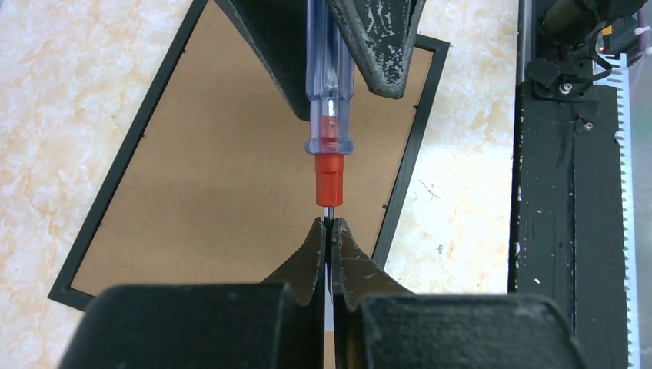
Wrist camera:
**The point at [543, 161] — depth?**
Roughly 394 millimetres from the viewpoint.

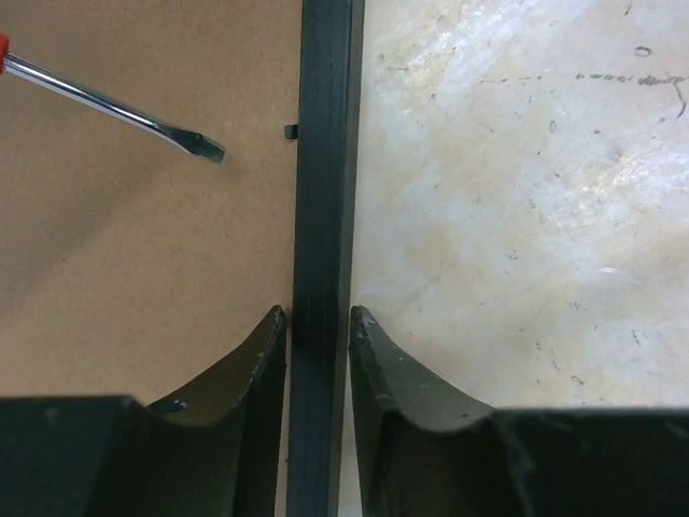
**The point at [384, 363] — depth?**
Roughly 97 millimetres from the viewpoint.

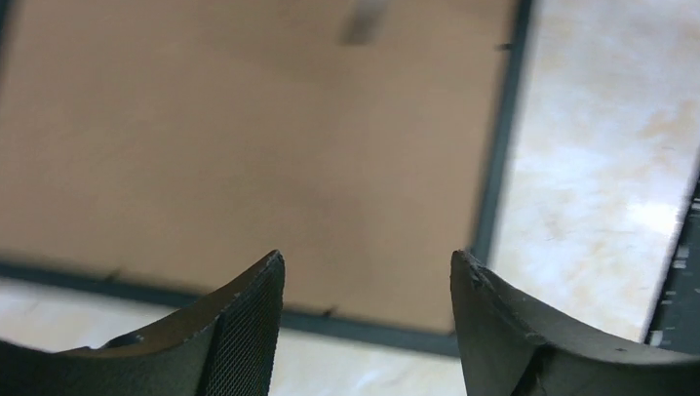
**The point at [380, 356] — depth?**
Roughly 280 millimetres from the viewpoint.

